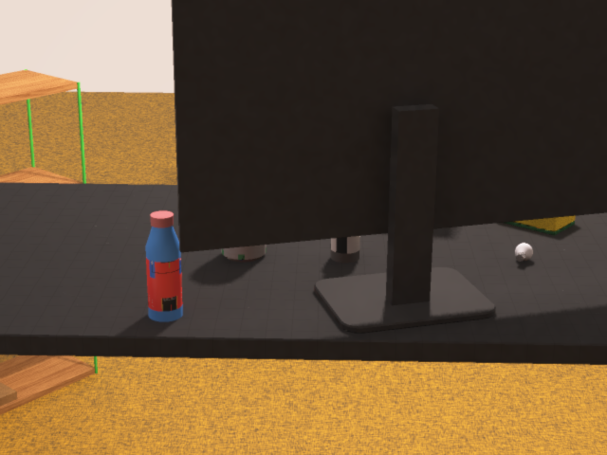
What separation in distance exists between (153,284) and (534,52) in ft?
1.930

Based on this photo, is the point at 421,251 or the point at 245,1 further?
the point at 421,251

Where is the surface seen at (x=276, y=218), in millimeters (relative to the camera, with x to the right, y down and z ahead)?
(-35, -12, 1479)

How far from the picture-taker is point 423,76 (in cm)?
146.9

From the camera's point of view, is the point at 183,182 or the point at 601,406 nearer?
the point at 183,182

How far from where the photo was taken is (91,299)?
5.178 feet

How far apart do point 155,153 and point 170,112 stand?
2.422 ft

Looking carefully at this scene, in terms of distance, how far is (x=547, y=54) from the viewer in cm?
150.8

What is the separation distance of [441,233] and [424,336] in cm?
38.9

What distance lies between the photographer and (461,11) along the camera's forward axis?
1454 millimetres

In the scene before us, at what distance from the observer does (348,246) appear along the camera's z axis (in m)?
1.703

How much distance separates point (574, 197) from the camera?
62.72 inches

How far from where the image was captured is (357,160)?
148.3 cm

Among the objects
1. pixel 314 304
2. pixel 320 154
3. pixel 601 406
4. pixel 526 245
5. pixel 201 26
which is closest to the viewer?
pixel 201 26

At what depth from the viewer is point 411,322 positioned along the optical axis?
149.3 centimetres

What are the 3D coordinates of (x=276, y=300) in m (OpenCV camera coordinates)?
(-0.037, 0.102, 1.576)

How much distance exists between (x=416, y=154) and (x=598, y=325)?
1.096 ft
